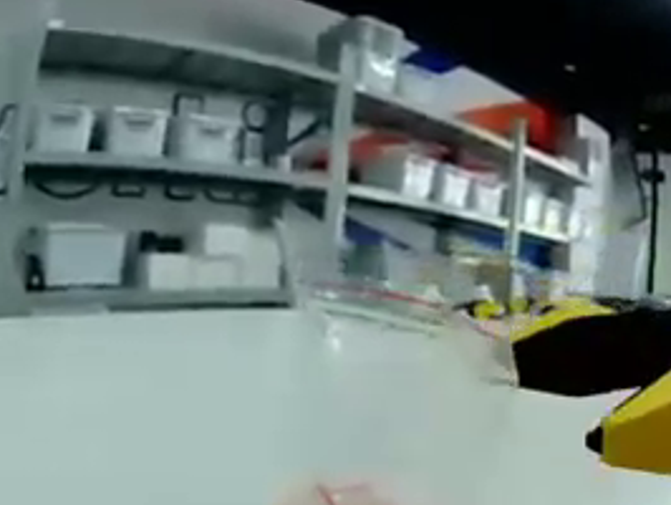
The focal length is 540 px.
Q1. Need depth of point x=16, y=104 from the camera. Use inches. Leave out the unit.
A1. 100

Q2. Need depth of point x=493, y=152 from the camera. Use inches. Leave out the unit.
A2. 159

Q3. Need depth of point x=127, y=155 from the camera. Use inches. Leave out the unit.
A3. 95

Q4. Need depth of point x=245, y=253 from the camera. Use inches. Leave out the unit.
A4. 110

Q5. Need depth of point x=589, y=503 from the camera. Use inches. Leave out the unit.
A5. 11

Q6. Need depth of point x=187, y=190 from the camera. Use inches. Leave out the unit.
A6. 125

